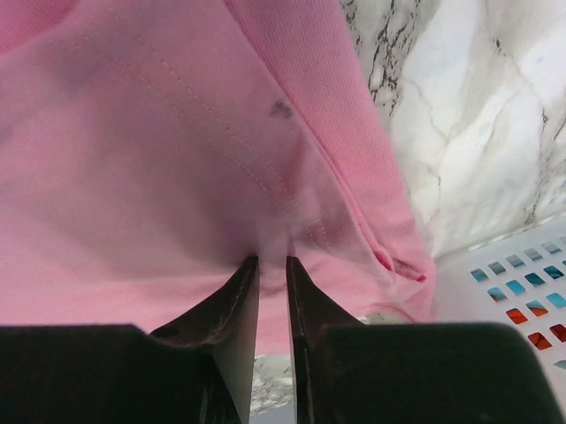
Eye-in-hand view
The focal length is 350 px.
- sideways alignment to the pink fabric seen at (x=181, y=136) (centimeters; use signs: + is right): -2.2
